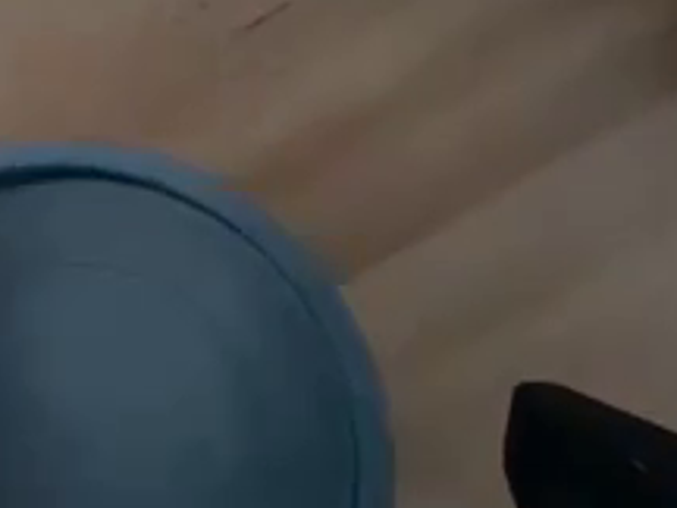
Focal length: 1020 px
From the viewpoint of this photo, the surface at 565,330 is 0.132 metres away.
Out of the surface at 101,312 and the surface at 437,183, the one further from the camera is the surface at 437,183.
From where the picture was taken, the surface at 534,283 is about 0.131 metres away.
The depth of the surface at 481,478 is 0.132 metres.
The distance between the camera and the surface at 92,54 comes out to 0.127 metres.
As the crow flies, the surface at 92,54 to the surface at 565,330 is 0.068 metres.
The camera is separated from the surface at 343,217 by 0.129 metres.
The direct distance between the surface at 481,478 and the surface at 534,283 works out to 0.025 metres.
